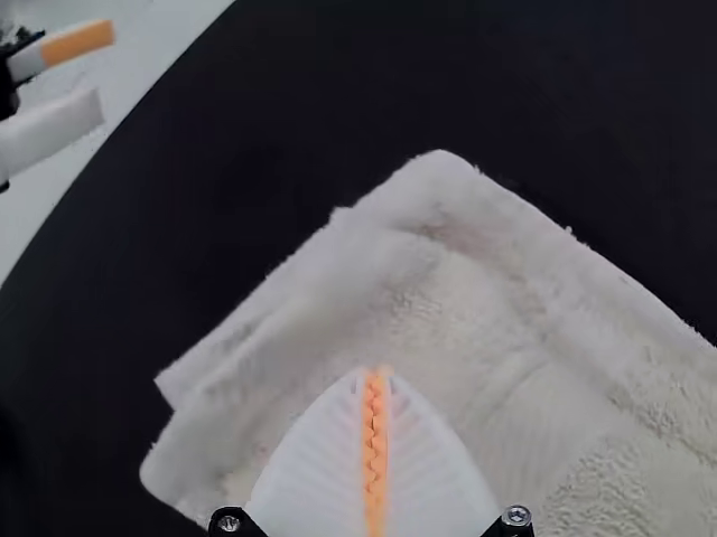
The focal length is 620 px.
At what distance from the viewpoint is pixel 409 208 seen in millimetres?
279

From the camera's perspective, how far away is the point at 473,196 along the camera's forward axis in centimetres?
27.6

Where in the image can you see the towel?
(472, 301)
